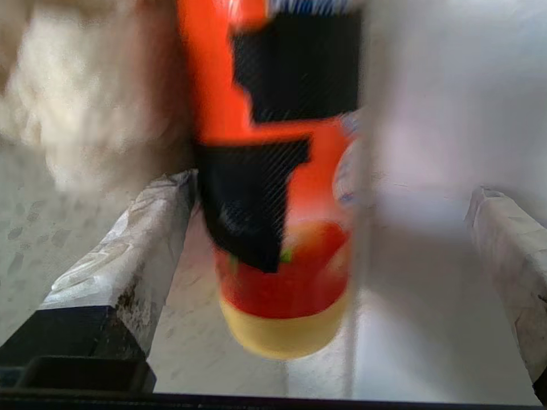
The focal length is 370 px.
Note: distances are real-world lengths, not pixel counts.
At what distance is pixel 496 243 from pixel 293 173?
0.203 feet

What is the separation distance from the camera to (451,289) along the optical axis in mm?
151

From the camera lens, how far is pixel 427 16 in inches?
4.60

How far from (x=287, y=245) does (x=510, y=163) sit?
0.260ft

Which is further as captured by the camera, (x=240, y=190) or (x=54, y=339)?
(x=240, y=190)

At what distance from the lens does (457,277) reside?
14.8 cm

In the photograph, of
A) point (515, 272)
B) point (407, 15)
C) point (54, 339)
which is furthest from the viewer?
point (407, 15)

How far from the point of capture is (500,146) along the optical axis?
0.385ft

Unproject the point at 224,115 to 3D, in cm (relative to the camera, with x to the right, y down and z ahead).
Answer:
(-1.3, -2.5, 10.3)

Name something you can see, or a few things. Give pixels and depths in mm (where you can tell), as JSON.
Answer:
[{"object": "yellow cap", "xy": [285, 334], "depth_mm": 134}, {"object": "pale rag", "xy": [76, 107]}]

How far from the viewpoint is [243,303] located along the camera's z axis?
13.3cm

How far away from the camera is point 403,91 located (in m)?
0.130

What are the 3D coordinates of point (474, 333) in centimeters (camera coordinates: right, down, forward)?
(8.8, 5.6, 15.3)

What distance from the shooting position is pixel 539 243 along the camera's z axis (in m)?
0.089

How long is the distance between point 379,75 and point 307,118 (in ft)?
0.162

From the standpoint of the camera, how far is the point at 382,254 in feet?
0.544

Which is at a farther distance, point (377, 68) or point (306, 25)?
point (377, 68)
